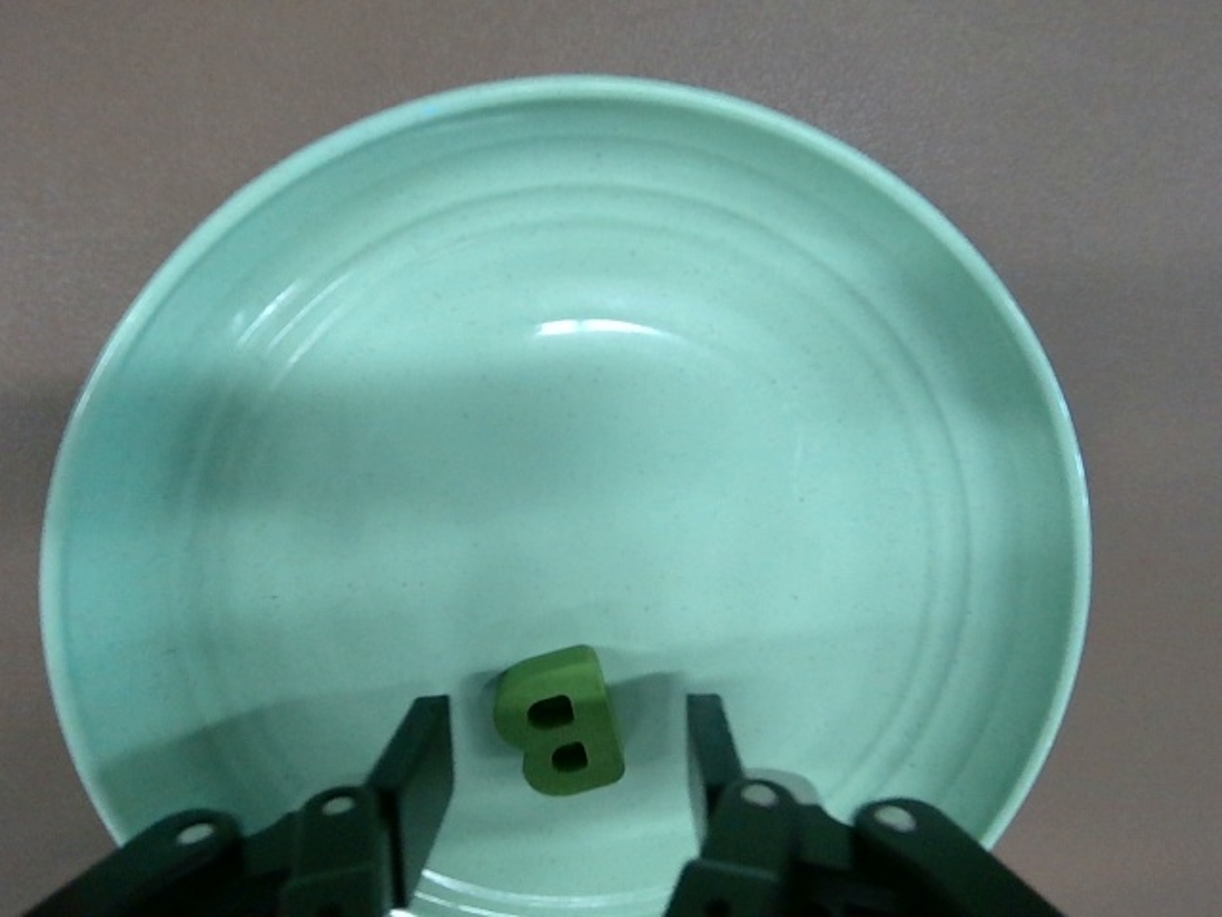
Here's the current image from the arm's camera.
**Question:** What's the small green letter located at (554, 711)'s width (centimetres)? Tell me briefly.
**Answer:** Approximately 2.3 cm.

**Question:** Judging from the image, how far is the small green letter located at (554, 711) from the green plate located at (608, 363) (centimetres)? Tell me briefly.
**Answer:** Best guess: 7.5 cm.

